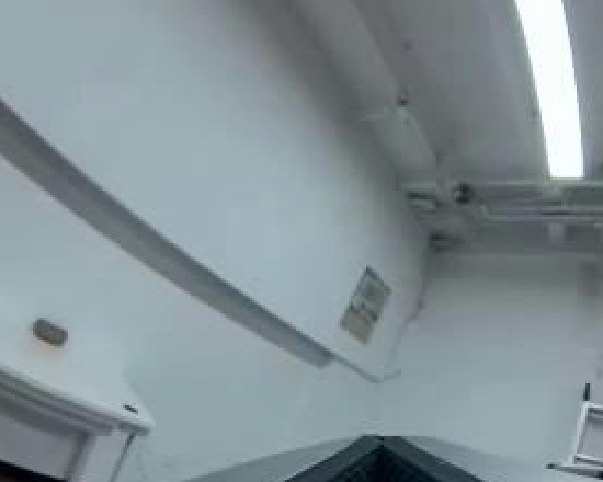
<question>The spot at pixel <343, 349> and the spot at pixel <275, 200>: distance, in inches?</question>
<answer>53.7</answer>
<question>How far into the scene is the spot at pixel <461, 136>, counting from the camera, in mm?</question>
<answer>2592</answer>
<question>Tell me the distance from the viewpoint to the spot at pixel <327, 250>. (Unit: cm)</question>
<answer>256.3</answer>
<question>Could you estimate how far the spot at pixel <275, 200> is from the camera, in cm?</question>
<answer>224.6</answer>
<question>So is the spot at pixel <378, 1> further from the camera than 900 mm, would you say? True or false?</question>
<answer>True</answer>
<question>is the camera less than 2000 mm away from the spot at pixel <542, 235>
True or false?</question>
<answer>False</answer>
